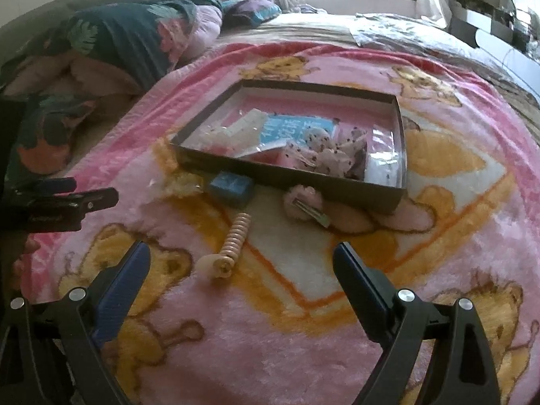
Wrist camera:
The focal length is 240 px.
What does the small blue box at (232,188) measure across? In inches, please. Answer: Approximately 2.0 inches
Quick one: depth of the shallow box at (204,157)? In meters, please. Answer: Approximately 0.301 meters
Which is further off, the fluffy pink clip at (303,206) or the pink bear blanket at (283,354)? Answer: The fluffy pink clip
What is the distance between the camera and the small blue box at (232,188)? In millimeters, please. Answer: Approximately 260 millimeters
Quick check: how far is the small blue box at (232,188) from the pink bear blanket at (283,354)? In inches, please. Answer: Approximately 6.8 inches
